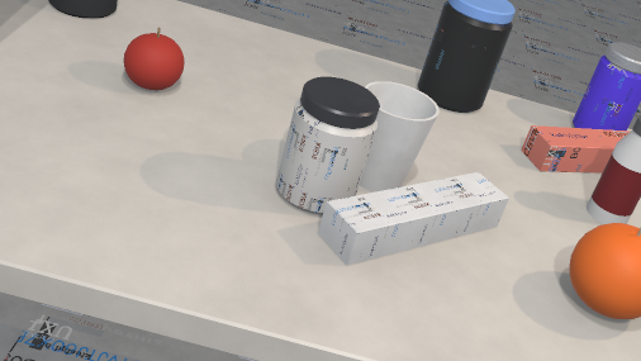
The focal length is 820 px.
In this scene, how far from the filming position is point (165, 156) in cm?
75.4

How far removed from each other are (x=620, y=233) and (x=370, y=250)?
0.690ft

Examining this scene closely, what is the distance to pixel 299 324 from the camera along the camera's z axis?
0.609 metres

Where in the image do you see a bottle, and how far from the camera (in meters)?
[627,172], 0.807 meters

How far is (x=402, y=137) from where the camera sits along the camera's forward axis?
0.745 meters

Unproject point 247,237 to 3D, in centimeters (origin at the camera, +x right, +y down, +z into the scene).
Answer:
(-6.0, 4.7, 68.2)

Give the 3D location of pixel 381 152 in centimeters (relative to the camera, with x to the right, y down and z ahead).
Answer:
(5.7, -2.6, 75.8)

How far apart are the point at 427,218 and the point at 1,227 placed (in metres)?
0.341

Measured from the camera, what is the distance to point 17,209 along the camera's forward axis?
644 millimetres

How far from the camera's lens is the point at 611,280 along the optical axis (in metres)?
0.664

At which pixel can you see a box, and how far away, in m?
[593,150], 0.911 m

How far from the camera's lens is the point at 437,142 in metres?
0.905

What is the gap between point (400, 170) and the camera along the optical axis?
30.46 inches

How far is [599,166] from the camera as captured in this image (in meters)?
0.930
